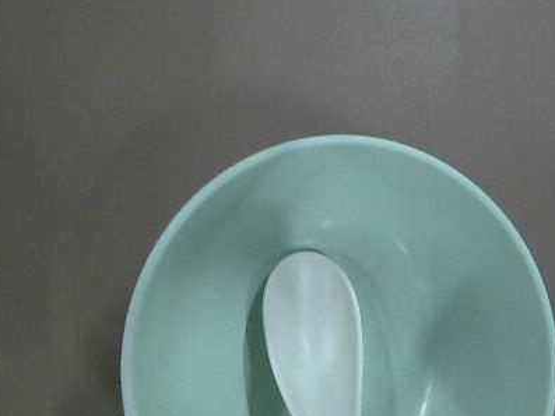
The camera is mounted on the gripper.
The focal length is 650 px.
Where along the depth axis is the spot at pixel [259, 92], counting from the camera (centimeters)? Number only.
26.1
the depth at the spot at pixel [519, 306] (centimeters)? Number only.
21.3
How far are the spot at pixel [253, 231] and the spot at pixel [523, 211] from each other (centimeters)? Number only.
12.0
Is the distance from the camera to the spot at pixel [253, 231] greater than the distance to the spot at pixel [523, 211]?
No
